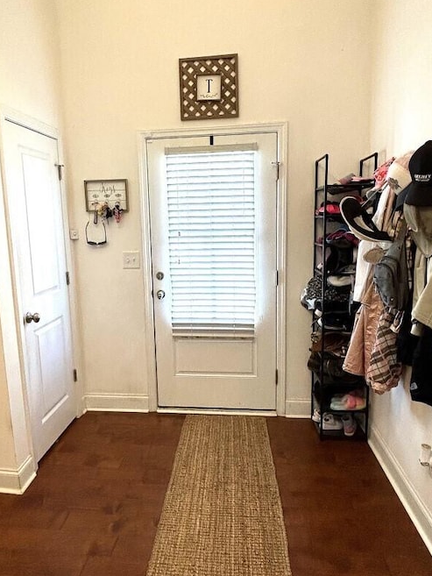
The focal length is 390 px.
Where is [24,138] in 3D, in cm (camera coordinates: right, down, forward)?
(-114, -89, 222)

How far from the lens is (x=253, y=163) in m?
2.70

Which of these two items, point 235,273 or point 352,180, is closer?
point 352,180

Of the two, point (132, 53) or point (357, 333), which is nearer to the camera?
point (357, 333)

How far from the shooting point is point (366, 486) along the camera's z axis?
226cm

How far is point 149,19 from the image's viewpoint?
2.59 metres

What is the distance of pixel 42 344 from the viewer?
2.46 meters

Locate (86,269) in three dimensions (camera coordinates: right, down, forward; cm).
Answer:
(-101, -14, 295)

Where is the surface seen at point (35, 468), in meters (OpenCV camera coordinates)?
(-1.11, 1.11, 2.36)

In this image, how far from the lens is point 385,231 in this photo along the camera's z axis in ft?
6.09

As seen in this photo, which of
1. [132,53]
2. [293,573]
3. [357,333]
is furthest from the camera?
[132,53]

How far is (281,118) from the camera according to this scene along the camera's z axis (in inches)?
105

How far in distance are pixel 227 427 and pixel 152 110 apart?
2.33 meters

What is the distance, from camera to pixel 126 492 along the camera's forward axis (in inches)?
86.1

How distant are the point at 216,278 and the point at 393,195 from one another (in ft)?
4.44

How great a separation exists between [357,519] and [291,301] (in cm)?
136

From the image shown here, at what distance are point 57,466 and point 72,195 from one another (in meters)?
1.87

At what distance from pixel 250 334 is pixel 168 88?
185cm

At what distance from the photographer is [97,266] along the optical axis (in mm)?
2942

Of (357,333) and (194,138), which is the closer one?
(357,333)

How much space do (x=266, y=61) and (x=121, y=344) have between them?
2283 mm

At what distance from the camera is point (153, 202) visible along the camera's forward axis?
2801mm

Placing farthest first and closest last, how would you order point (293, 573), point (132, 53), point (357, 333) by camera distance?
point (132, 53)
point (357, 333)
point (293, 573)
